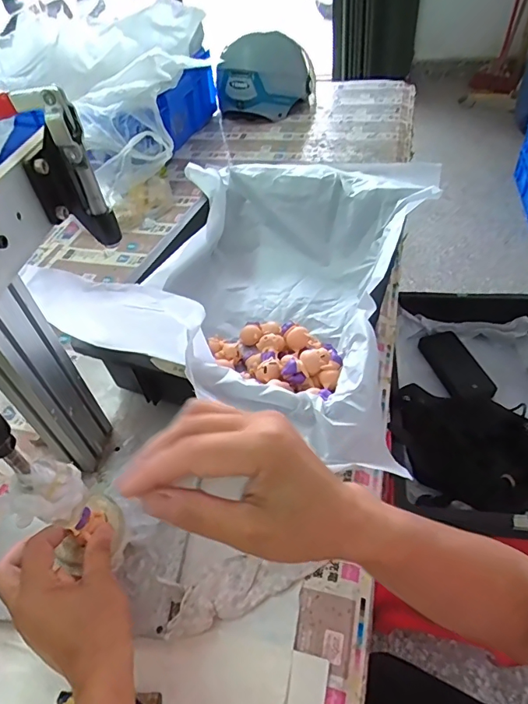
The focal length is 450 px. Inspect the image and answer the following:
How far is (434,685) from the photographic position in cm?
48.8

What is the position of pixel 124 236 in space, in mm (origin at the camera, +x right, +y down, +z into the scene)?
(-251, -209, 814)

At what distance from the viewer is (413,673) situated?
50.0 centimetres

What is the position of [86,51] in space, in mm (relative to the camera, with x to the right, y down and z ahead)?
(-385, -653, 978)

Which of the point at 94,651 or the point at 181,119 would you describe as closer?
the point at 94,651

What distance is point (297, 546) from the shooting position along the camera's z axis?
0.238m

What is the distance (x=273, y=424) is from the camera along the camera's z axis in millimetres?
241

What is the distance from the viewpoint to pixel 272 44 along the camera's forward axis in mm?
1029

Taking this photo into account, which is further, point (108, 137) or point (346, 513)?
point (108, 137)

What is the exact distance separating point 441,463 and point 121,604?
1.613 feet

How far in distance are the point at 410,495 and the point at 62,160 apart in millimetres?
617

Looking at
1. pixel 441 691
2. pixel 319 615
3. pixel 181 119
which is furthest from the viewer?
pixel 181 119

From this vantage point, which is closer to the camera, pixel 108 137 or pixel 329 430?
pixel 329 430

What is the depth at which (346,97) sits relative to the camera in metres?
1.144

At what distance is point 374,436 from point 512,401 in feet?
1.493

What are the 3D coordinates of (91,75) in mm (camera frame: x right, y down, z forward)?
(-385, -618, 1005)

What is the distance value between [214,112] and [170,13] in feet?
0.736

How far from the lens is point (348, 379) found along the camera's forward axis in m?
0.437

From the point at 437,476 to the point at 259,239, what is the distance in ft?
1.489

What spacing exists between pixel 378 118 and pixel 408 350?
0.573 metres

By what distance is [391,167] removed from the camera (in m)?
0.874

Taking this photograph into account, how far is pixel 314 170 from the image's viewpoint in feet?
2.334

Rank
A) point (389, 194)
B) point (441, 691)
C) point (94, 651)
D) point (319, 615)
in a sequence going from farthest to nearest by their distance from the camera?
point (389, 194) → point (441, 691) → point (319, 615) → point (94, 651)
